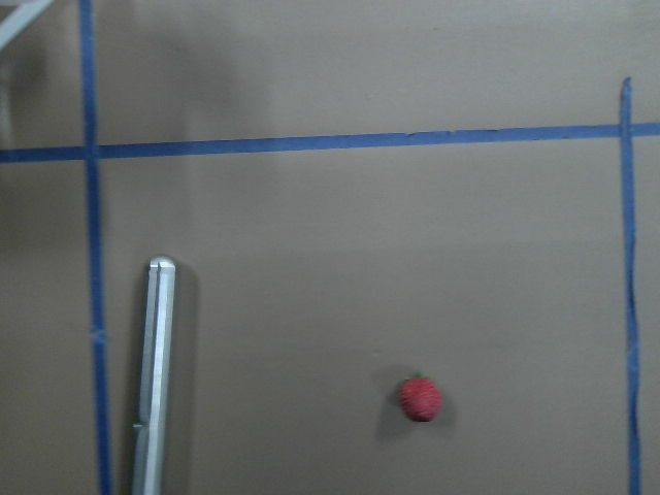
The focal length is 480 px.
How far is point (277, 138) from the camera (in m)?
0.354
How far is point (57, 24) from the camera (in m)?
0.349
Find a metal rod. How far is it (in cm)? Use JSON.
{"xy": [152, 409], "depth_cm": 33.5}
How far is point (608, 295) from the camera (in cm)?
36.0
